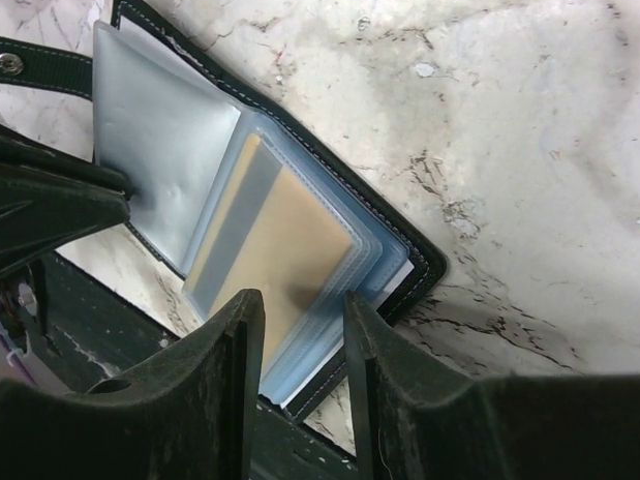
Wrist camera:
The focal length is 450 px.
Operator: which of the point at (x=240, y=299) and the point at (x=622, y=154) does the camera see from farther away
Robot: the point at (x=240, y=299)
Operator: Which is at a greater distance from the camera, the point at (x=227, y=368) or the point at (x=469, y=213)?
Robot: the point at (x=469, y=213)
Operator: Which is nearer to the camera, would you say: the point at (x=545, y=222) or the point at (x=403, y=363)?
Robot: the point at (x=403, y=363)
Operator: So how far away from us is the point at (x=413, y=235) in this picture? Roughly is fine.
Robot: 0.14 meters
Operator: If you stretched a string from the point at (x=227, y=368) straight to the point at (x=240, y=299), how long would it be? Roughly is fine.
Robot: 0.04 meters
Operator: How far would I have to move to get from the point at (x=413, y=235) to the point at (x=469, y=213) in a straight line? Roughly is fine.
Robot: 0.02 meters
